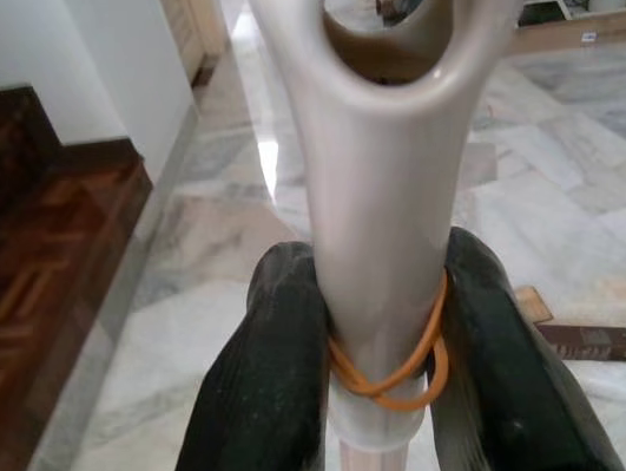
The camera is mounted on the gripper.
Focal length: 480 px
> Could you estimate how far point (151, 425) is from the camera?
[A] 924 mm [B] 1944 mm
A
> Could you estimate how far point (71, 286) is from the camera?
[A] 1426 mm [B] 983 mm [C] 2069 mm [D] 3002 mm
B
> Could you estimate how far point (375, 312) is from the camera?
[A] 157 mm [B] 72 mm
B
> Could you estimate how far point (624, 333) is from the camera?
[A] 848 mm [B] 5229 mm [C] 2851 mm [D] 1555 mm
A
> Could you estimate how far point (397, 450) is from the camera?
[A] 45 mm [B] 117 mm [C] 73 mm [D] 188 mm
B
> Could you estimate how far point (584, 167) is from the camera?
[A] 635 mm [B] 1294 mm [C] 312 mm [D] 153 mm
B
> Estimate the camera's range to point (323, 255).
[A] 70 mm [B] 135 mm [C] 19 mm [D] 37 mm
A
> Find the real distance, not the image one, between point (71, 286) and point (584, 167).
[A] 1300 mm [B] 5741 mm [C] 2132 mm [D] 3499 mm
A
